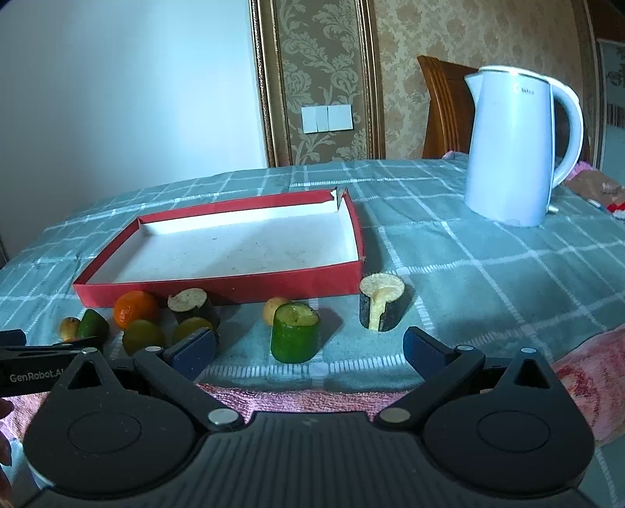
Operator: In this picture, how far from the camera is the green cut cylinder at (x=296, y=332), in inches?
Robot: 7.5
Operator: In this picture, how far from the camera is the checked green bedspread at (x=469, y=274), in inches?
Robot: 10.6
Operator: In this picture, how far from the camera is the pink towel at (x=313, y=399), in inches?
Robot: 6.2
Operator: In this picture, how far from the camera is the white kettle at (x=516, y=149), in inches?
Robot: 12.3
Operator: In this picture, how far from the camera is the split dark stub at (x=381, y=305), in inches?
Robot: 8.1
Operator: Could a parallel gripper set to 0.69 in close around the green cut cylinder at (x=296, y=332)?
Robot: No.
